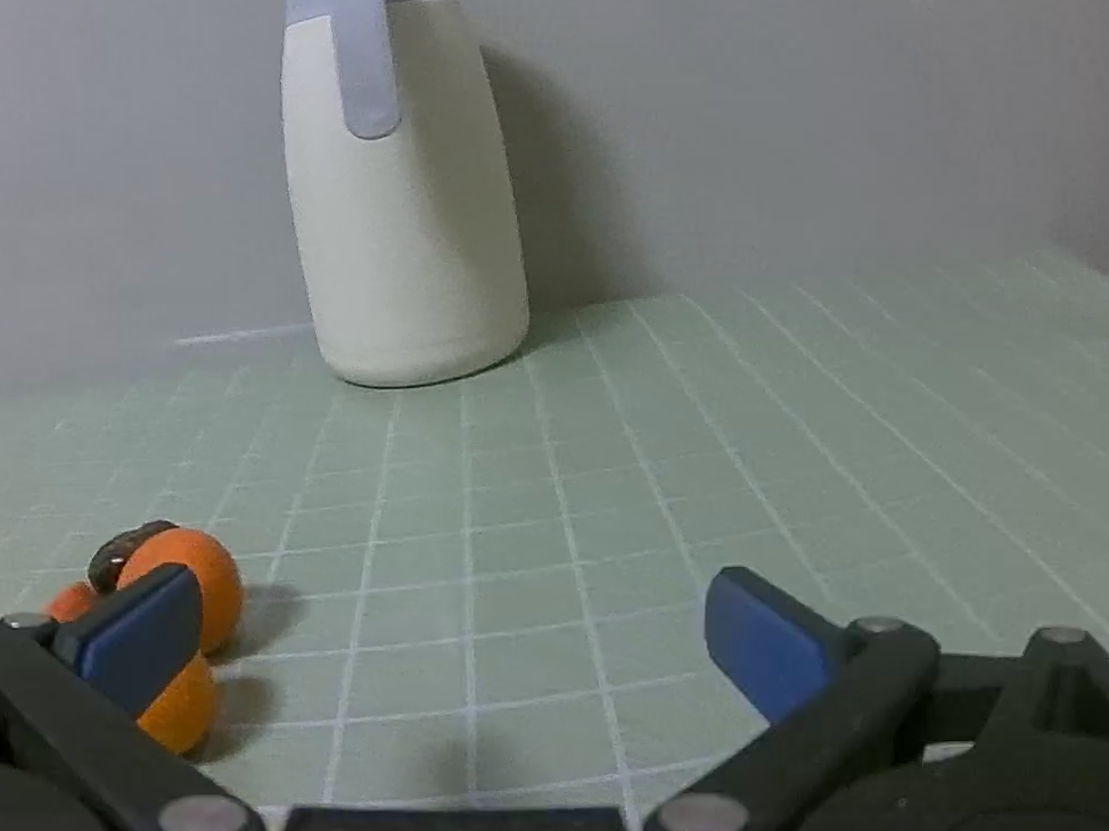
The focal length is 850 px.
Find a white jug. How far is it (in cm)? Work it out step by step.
Pixel: (397, 169)
Edge pixels: (286, 157), (497, 123)
Apparent size = √((497 - 286)² + (157 - 123)²) = 214 px
Actual size ≈ 12.0 cm
Depth = focal length × actual size / apparent size = 850 × 12.0 / 214 = 47.7 cm
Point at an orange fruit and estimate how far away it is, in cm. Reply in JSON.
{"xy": [221, 616], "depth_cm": 25.3}
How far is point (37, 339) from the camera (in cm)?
62.2
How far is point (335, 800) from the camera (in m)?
0.196
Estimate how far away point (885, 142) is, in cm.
55.6
